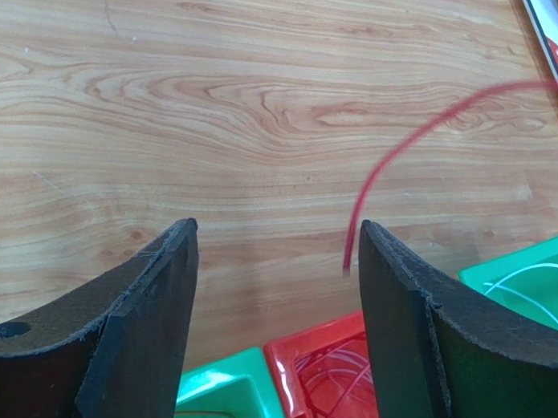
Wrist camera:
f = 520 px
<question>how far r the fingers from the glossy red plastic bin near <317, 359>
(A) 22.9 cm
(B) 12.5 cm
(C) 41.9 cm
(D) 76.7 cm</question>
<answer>(B)</answer>
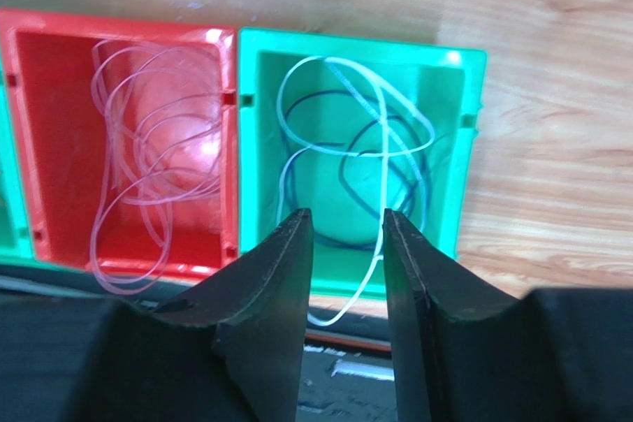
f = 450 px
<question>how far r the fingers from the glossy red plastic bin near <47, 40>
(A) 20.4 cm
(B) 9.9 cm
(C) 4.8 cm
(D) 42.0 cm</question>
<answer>(A)</answer>
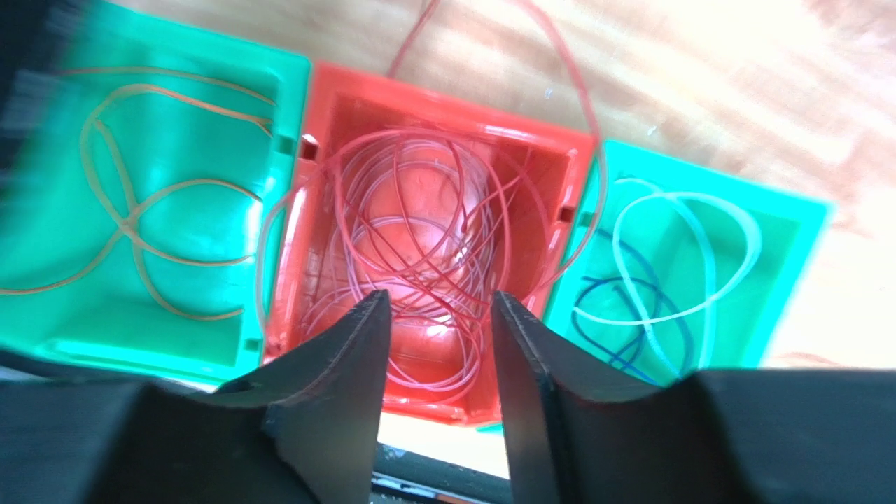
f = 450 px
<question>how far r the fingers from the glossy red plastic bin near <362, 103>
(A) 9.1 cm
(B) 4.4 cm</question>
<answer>(A)</answer>
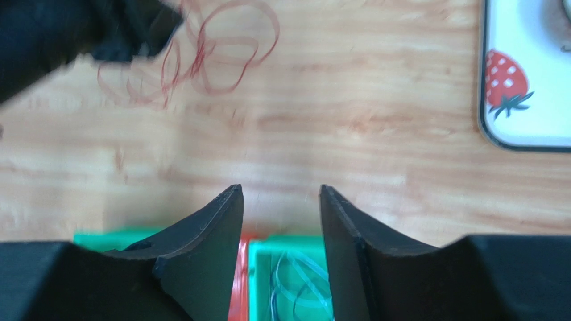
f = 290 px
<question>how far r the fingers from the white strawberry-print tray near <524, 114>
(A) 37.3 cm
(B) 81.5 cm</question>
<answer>(A)</answer>
